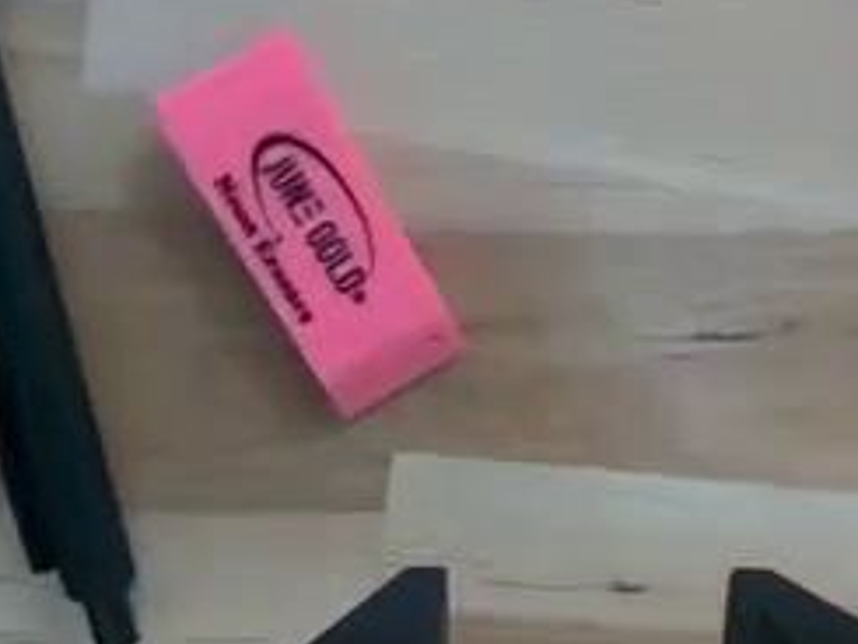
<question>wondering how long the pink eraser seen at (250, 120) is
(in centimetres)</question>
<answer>5</answer>
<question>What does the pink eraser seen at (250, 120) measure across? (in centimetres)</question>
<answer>2</answer>
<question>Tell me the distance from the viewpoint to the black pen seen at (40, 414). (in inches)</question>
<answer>6</answer>
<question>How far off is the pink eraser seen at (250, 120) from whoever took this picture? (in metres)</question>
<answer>0.15</answer>
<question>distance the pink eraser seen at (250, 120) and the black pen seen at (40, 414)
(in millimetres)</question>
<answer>48</answer>
